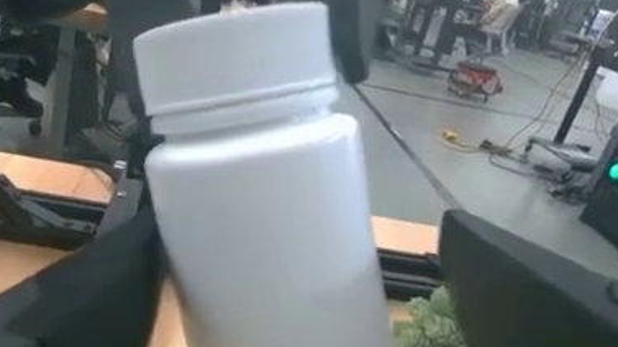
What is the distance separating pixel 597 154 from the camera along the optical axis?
11.839 ft

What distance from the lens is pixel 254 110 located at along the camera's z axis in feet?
0.288

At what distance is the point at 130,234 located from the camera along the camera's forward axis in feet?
0.288

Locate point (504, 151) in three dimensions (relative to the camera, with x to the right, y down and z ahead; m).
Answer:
(1.331, -0.158, 3.777)

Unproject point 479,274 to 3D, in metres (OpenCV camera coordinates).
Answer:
(0.030, 0.018, 0.097)

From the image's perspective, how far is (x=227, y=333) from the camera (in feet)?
0.306

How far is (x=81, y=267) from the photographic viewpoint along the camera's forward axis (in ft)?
0.245

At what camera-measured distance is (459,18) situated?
15.445 feet

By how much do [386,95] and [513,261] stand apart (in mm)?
4437

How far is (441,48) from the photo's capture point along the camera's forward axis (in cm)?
482.5

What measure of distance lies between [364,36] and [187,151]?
5.1 centimetres

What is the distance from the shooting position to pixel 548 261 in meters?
0.083

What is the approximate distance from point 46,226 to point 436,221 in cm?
231.6

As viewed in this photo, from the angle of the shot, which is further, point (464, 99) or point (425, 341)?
point (464, 99)

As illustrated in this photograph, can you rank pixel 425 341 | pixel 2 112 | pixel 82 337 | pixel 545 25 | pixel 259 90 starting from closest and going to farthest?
1. pixel 82 337
2. pixel 259 90
3. pixel 425 341
4. pixel 2 112
5. pixel 545 25

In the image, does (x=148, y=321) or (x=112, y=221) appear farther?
(x=112, y=221)

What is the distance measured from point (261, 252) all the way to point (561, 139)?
4.203 meters

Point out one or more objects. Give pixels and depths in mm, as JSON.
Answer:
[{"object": "bottle", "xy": [258, 223], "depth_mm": 88}]
